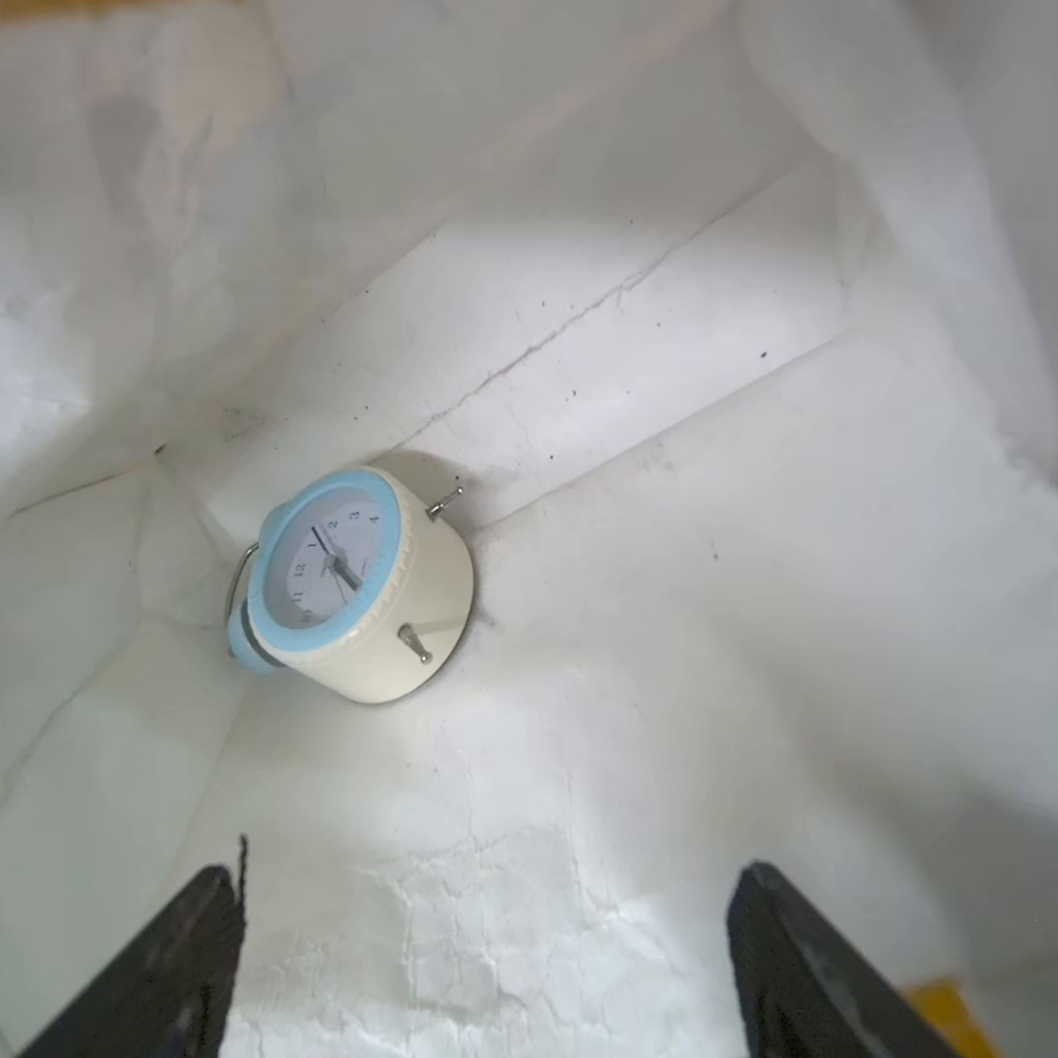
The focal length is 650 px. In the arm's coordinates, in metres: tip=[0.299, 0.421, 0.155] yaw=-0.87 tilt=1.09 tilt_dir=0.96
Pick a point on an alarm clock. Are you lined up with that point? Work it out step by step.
Alarm clock: at (362, 582)
Going straight down, the gripper lands at: (659, 947)
Error right in the image ≈ -0.089 m
Error up in the image ≈ 0.109 m
Image right, in the arm's axes = (cos(yaw), sin(yaw)) = (cos(-0.87), sin(-0.87)) = (0.645, -0.764)
Image up, in the arm's axes = (-sin(yaw), cos(yaw)) = (0.764, 0.645)
Move = error right · image right + error up · image up = -0.089 · (0.645, -0.764) + 0.109 · (0.764, 0.645) = (0.026, 0.138) m
Target = tip + move = (0.299, 0.421) + (0.026, 0.138) = (0.325, 0.559) m
Length of the move = √(0.026² + 0.138²) = 0.140 m
Lined up (within 0.02 m)? 0.140 ≥ 0.02, so no
